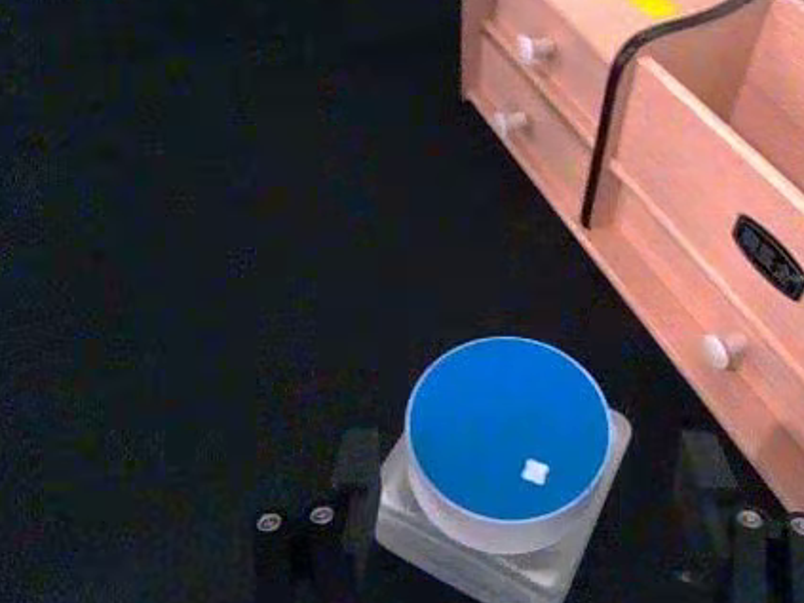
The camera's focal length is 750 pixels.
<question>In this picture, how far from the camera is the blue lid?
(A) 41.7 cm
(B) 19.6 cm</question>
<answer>(B)</answer>
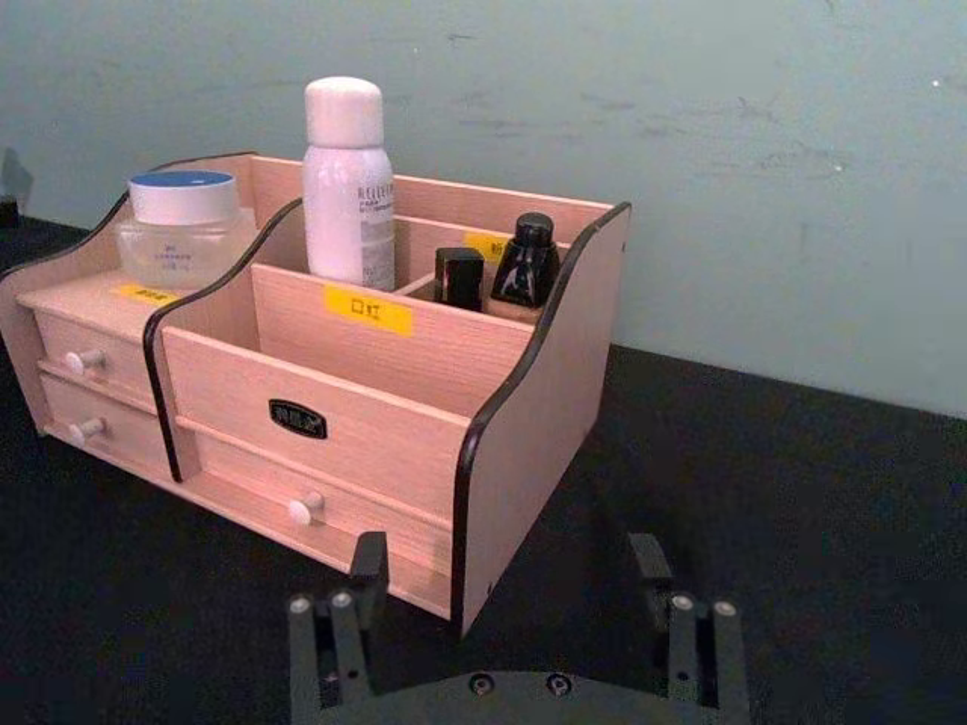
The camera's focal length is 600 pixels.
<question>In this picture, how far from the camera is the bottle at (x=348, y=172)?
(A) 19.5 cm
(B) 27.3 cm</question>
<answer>(B)</answer>
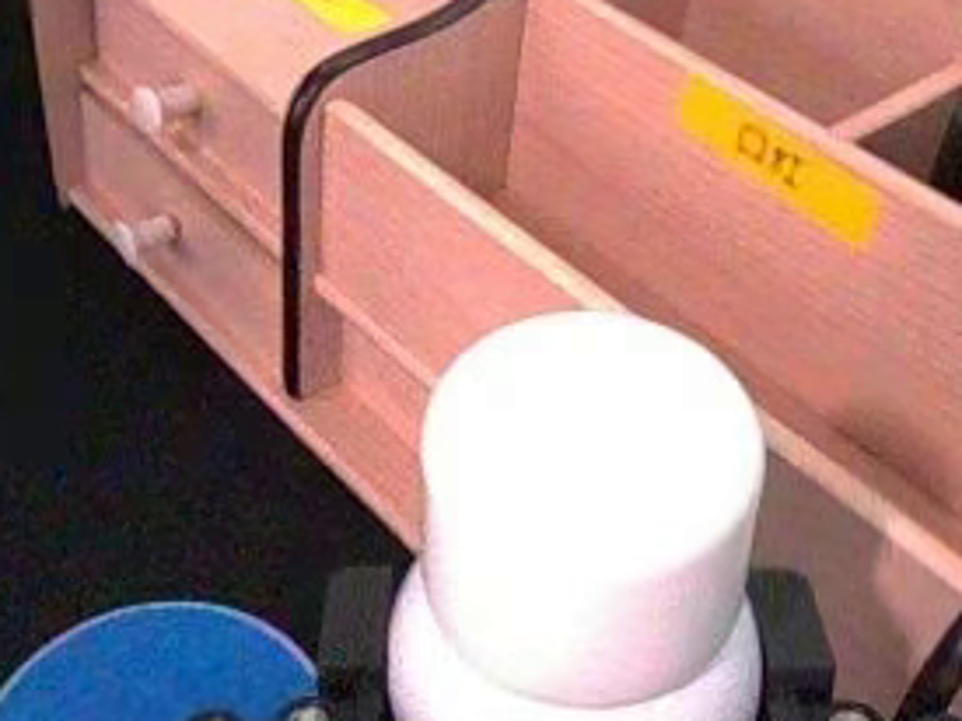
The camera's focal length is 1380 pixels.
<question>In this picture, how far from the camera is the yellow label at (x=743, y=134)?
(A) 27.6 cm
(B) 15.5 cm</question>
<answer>(A)</answer>
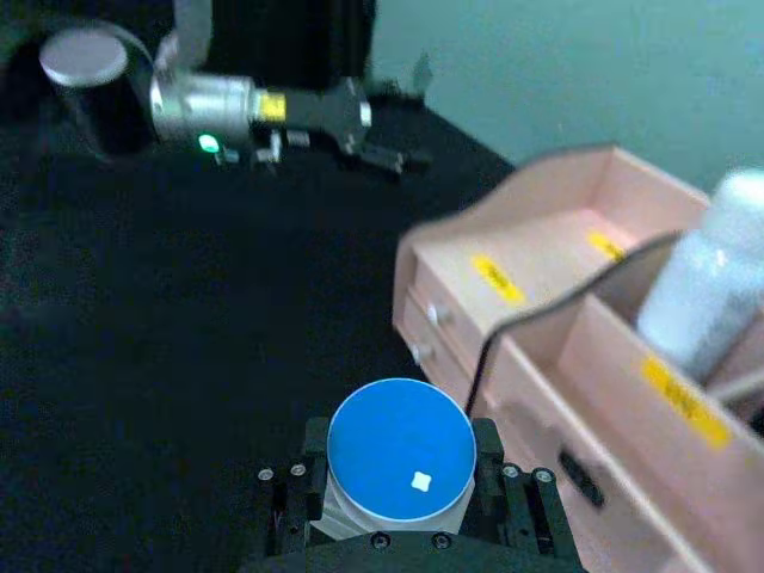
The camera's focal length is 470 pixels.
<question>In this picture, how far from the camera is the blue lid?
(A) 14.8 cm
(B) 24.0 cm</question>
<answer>(A)</answer>
